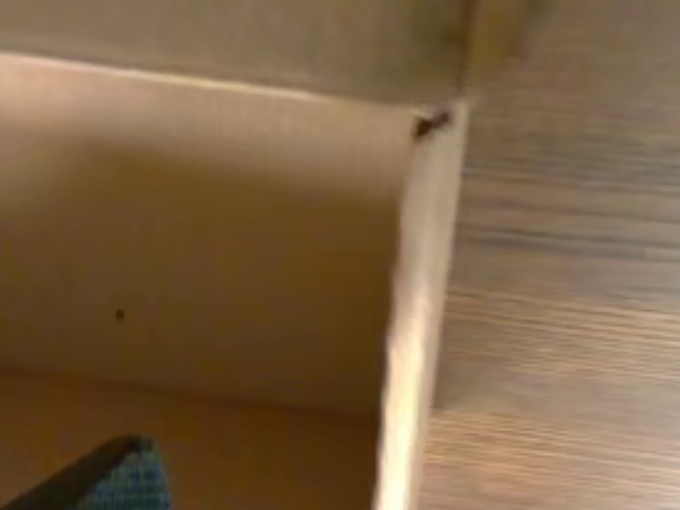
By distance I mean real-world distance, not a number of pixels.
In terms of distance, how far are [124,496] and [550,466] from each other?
0.183m

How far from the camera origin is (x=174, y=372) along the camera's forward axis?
25.9 centimetres

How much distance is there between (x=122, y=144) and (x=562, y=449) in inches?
6.08

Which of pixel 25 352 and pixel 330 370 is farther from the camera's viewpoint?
pixel 25 352

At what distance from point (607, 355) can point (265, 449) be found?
102 millimetres

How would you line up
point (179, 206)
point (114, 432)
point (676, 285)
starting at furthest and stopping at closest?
1. point (114, 432)
2. point (179, 206)
3. point (676, 285)

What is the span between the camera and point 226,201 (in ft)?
0.737

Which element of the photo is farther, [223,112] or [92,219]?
[92,219]

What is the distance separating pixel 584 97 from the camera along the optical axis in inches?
7.40

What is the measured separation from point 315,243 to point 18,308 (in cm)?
9.4

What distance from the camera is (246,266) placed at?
234 mm

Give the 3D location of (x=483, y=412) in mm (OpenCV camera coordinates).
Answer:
(44, 47, 243)

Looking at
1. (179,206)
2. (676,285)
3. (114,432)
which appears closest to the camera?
(676,285)

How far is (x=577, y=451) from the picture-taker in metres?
0.243

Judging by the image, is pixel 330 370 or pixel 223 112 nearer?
pixel 223 112

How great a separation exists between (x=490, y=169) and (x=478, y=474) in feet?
0.345

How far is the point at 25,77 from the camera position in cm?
21.9

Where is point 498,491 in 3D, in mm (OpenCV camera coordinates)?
(51, 75, 258)

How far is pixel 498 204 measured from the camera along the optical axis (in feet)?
0.680

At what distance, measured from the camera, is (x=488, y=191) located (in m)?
0.206

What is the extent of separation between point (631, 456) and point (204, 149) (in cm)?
15.4

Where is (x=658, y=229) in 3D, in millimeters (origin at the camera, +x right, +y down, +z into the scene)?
(84, -6, 201)

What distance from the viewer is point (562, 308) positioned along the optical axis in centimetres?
21.9
